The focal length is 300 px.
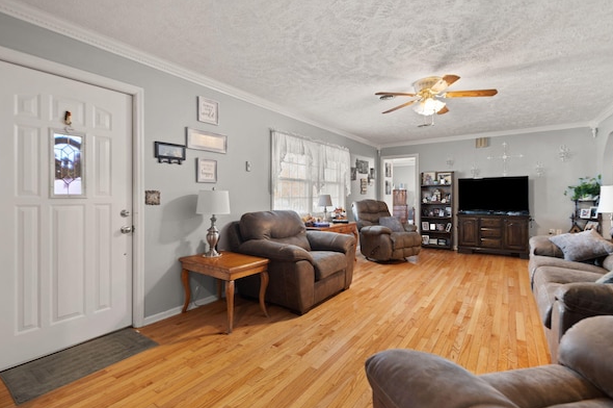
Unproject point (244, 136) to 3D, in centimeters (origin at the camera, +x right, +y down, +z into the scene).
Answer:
(-79, -86, 375)

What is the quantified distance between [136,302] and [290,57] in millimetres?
2658

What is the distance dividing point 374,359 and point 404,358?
13 cm

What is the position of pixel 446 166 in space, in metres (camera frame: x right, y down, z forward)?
(3.08, -0.84, 6.54)

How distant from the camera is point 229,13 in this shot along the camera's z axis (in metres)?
2.09

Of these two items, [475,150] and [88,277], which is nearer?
[88,277]

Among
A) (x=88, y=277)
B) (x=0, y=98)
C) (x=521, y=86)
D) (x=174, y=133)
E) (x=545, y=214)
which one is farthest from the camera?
(x=545, y=214)

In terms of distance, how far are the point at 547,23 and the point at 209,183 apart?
3.28 m

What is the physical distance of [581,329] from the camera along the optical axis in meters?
1.26

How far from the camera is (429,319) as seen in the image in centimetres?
288

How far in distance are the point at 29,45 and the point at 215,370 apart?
264cm

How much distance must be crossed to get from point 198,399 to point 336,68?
2.95 metres

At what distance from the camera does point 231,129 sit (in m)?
3.56

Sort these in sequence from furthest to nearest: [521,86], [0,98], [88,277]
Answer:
1. [521,86]
2. [88,277]
3. [0,98]

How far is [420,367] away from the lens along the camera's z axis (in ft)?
3.07

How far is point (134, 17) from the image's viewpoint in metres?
2.15

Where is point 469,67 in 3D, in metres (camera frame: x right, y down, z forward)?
(1.61, -1.36, 2.93)

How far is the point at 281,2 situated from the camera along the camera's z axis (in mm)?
1975

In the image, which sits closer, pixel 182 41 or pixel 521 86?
pixel 182 41

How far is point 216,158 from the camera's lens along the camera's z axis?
3.39 meters

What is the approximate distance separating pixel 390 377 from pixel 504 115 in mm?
5141

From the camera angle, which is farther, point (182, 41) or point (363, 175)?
point (363, 175)

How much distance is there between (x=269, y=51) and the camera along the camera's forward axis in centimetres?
264
